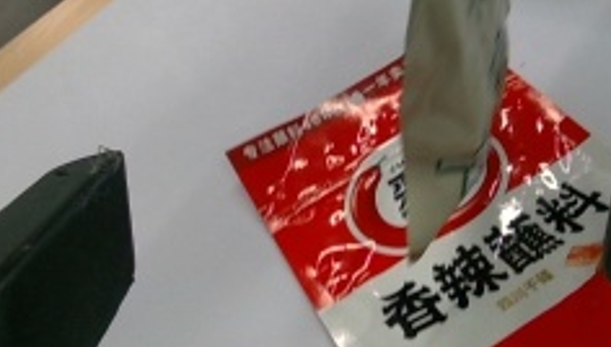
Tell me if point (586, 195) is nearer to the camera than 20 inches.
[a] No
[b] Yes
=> b
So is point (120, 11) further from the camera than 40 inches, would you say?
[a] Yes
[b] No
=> b
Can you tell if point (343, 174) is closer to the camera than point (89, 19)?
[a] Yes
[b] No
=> a
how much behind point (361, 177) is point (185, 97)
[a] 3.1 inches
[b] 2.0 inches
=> a
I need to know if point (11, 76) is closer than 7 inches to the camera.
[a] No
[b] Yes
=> a
